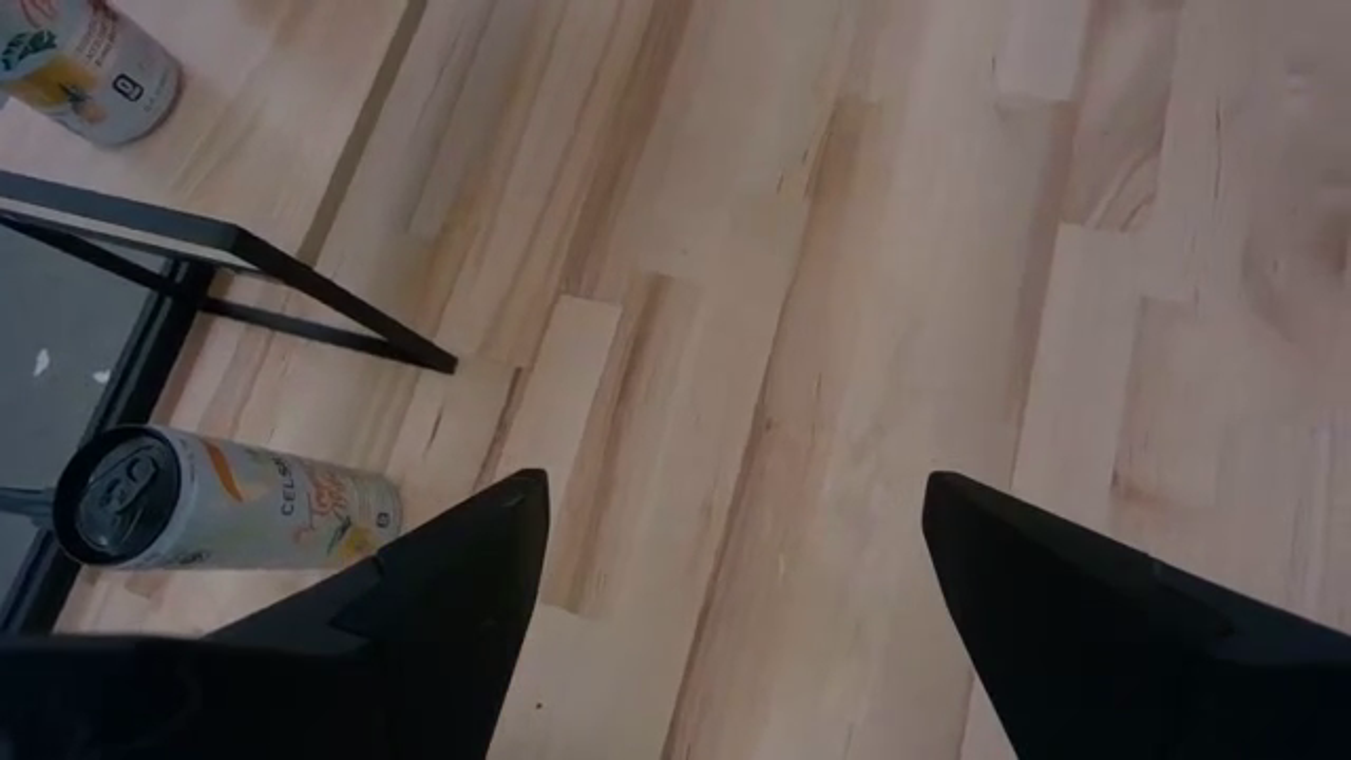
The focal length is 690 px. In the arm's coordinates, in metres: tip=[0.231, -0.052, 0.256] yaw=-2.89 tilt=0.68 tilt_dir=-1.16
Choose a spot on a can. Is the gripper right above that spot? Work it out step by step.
Can: pixel (176, 499)
Where the gripper would land: (765, 581)
Error right in the picture ≈ -0.220 m
Error up in the picture ≈ 0.024 m
Picture right, in the arm's axes = (cos(yaw), sin(yaw)) = (cos(-2.89), sin(-2.89)) = (-0.969, -0.249)
Picture up, in the arm's axes = (-sin(yaw), cos(yaw)) = (0.249, -0.969)
Move = error right × picture right + error up × picture up = -0.220 × (-0.969, -0.249) + 0.024 × (0.249, -0.969) = (0.219, 0.032) m
New position = tip + move = (0.231, -0.052) + (0.219, 0.032) = (0.450, -0.020) m
Distance to move = √(0.219² + 0.032²) = 0.221 m
Lined up (within 0.02 m)? 0.221 ≥ 0.02, so no
